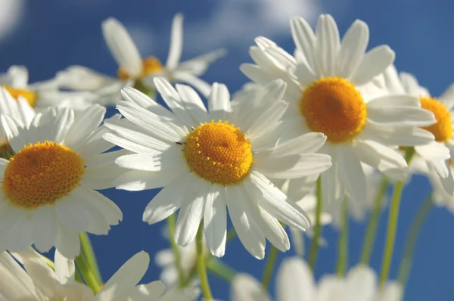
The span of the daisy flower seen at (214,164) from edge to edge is 45 mm.
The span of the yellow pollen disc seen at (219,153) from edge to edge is 14 mm.
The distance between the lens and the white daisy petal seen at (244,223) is 165 mm.
